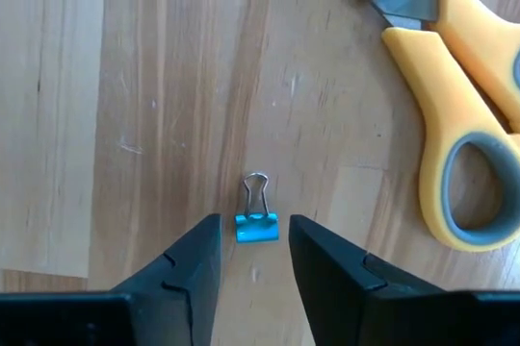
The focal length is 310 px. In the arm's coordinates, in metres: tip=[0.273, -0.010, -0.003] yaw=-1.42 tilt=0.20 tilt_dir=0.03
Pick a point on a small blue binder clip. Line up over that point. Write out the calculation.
Small blue binder clip: at (255, 223)
Going straight down, the gripper lands at: (260, 226)
Error right in the picture ≈ -0.002 m
Error up in the picture ≈ 0.001 m
Picture right, in the arm's axes = (cos(yaw), sin(yaw)) = (cos(-1.42), sin(-1.42)) = (0.150, -0.989)
Picture up, in the arm's axes = (-sin(yaw), cos(yaw)) = (0.989, 0.150)
Move = error right × picture right + error up × picture up = -0.002 × (0.150, -0.989) + 0.001 × (0.989, 0.150) = (0.001, 0.002) m
Goal = tip + move = (0.273, -0.010) + (0.001, 0.002) = (0.274, -0.008) m
Distance to move = √(0.001² + 0.002²) = 0.002 m
Lined up before moving (within 0.02 m)? 0.002 < 0.02, so yes
